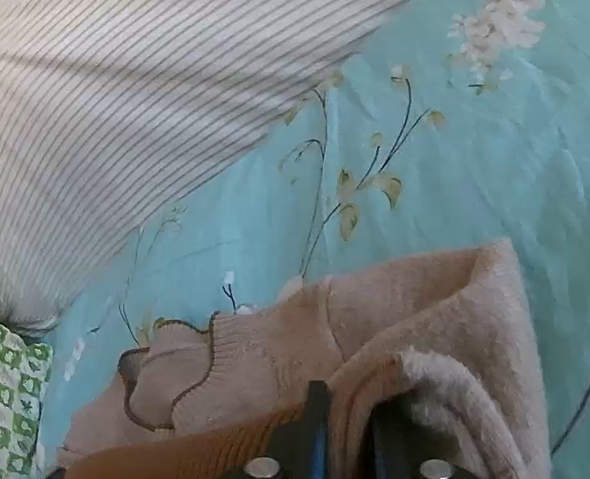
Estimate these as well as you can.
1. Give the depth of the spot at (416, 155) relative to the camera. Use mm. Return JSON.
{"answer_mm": 188}
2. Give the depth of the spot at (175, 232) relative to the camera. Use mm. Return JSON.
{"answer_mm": 371}
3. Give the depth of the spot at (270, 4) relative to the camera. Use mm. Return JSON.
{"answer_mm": 304}
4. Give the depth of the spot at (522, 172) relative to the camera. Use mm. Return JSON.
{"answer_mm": 136}
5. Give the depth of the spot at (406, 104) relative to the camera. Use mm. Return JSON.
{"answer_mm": 212}
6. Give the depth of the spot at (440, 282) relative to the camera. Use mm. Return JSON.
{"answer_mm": 136}
